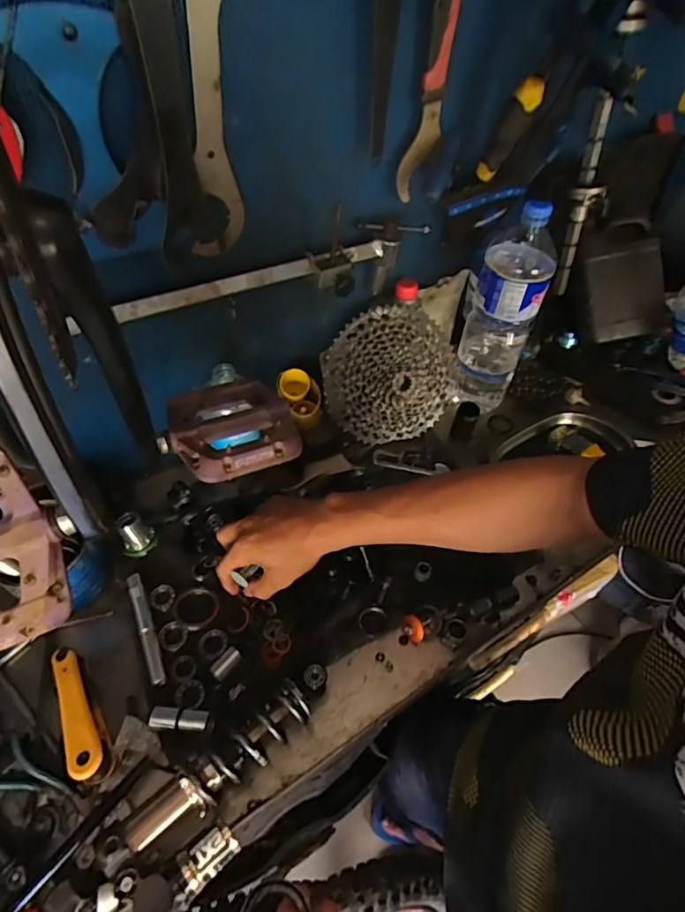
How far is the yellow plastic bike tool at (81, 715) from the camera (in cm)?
48.4
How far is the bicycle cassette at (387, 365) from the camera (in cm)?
70.7
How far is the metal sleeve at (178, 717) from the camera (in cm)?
49.3
